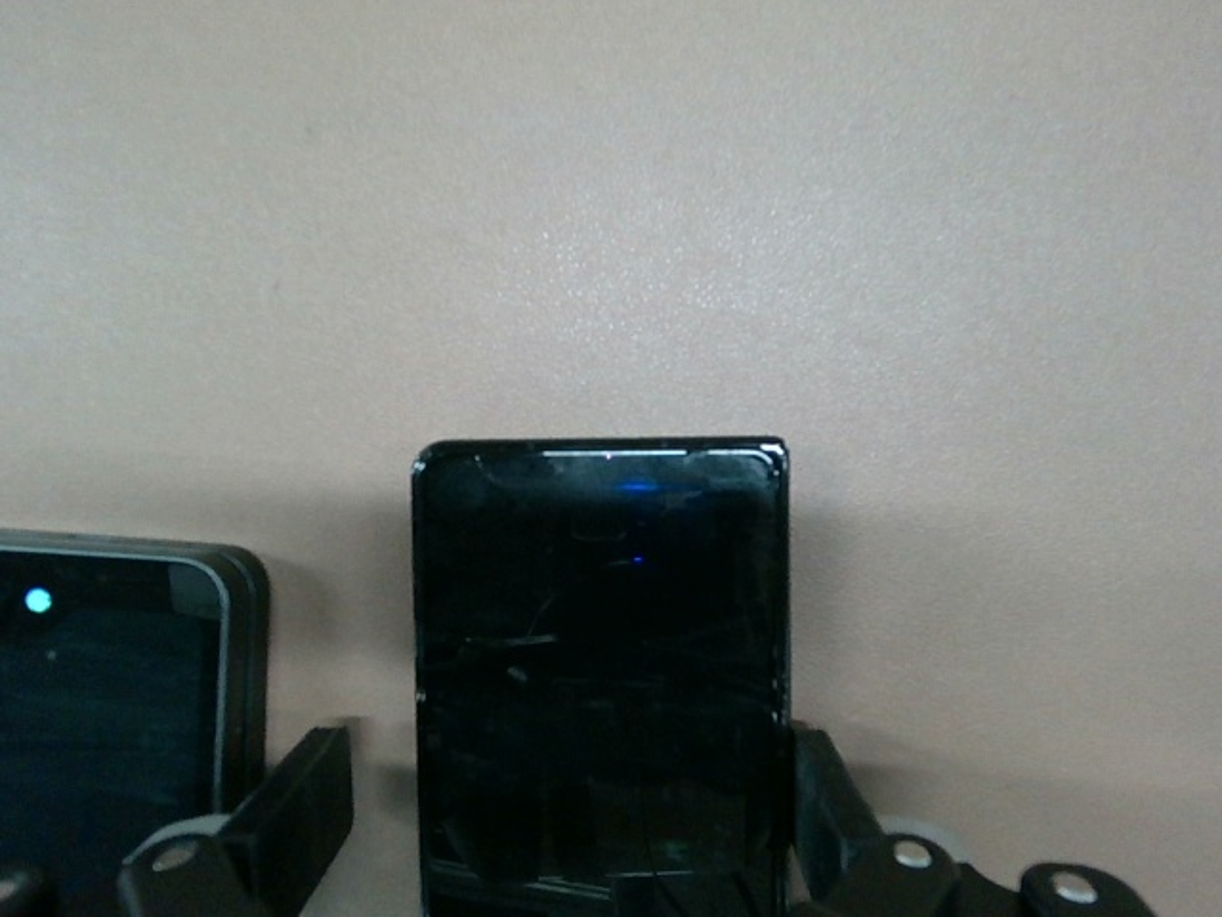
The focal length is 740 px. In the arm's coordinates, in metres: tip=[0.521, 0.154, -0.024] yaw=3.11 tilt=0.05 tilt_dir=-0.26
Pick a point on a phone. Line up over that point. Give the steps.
Phone: at (604, 581)
Spot straight below the gripper: (570, 746)
Gap right in the picture ≈ 0.011 m
Gap up in the picture ≈ 0.044 m
Picture right, in the arm's axes = (cos(yaw), sin(yaw)) = (cos(3.11), sin(3.11)) = (-1.000, 0.032)
Picture up, in the arm's axes = (-sin(yaw), cos(yaw)) = (-0.032, -1.000)
Move = gap right · picture right + gap up · picture up = 0.011 · (-1.000, 0.032) + 0.044 · (-0.032, -1.000) = (-0.012, -0.044) m
Goal = tip + move = (0.521, 0.154) + (-0.012, -0.044) = (0.509, 0.110) m
Distance to move = √((-0.012)² + (-0.044)²) = 0.046 m
Lined up before moving (within 0.02 m)? 0.046 ≥ 0.02, so no
